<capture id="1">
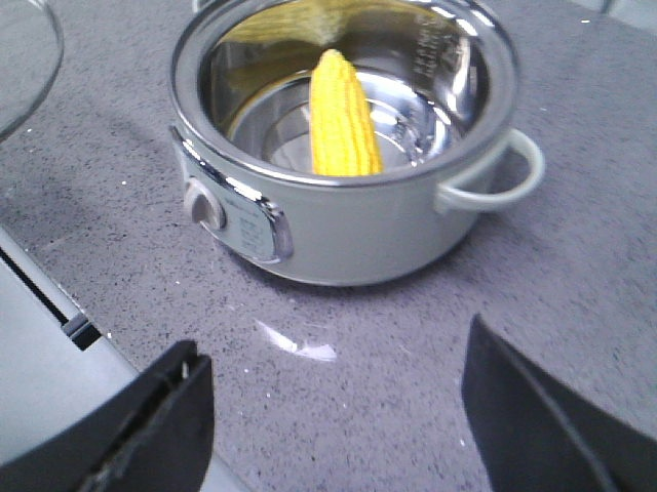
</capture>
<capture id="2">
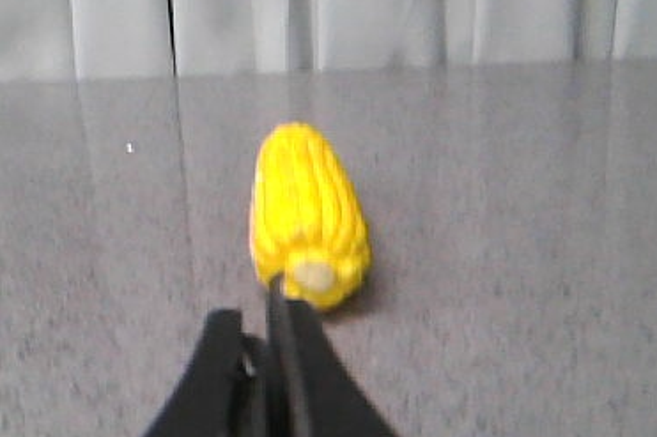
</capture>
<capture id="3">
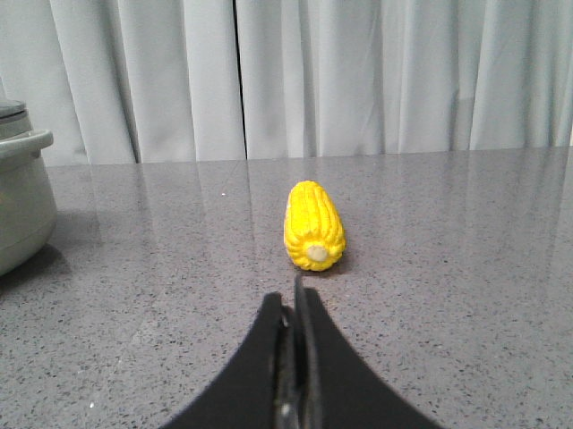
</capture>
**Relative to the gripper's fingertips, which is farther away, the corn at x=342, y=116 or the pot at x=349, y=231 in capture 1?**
The corn.

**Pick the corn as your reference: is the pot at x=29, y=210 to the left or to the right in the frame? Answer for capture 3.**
Left.

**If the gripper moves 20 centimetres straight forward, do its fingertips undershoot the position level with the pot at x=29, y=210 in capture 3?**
Yes.

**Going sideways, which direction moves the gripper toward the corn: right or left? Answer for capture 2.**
Right.

